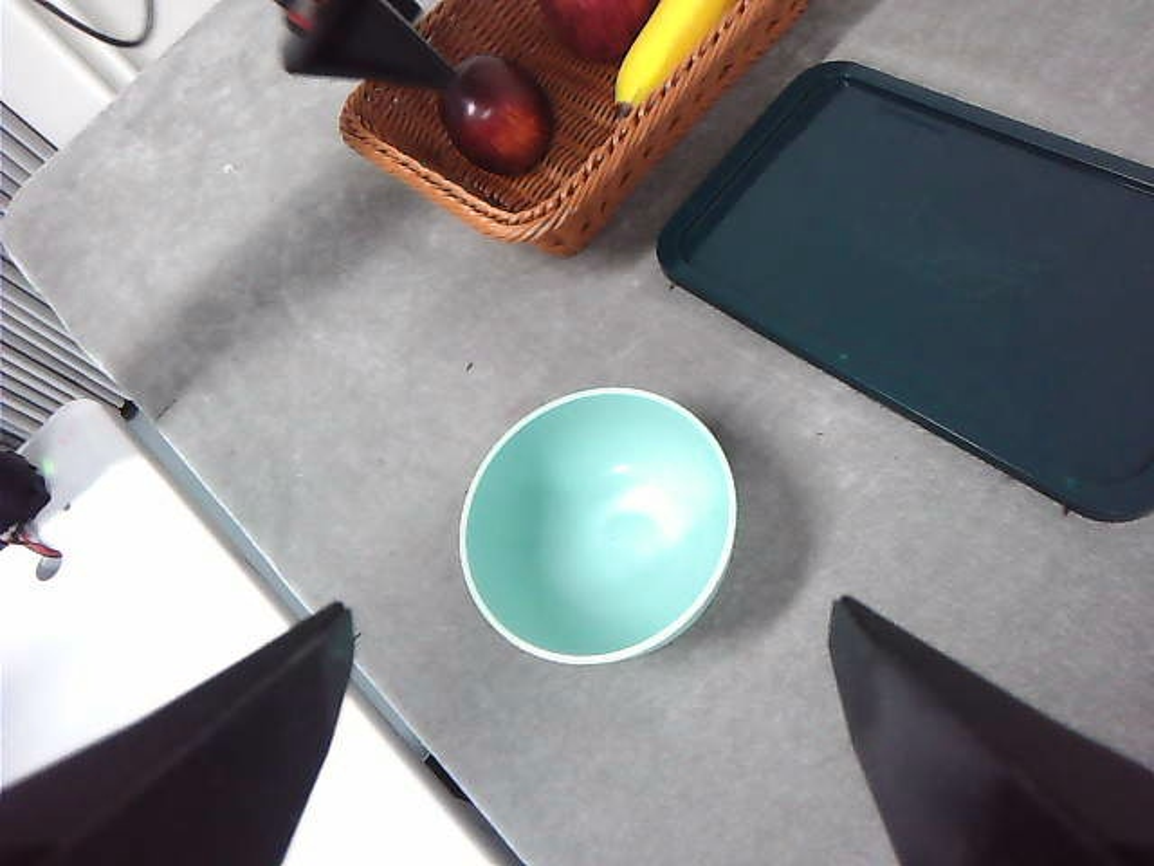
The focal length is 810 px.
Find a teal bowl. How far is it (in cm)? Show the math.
Position in the image: (599, 525)
Opposite edges: (460, 526), (734, 526)
Size in the image = 734 − 460 = 274 px
True size ≈ 12.2 cm
Distance = focal length × true size / size in the image = 810 × 12.2 / 274 = 36.1 cm
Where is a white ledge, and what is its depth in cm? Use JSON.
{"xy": [161, 630], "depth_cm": 45.5}
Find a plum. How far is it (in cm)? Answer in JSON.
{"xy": [500, 110], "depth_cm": 46.4}
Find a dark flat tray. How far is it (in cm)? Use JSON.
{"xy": [936, 253], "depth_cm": 39.8}
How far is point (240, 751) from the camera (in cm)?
9.0
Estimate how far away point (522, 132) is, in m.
0.47
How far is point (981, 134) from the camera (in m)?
0.42
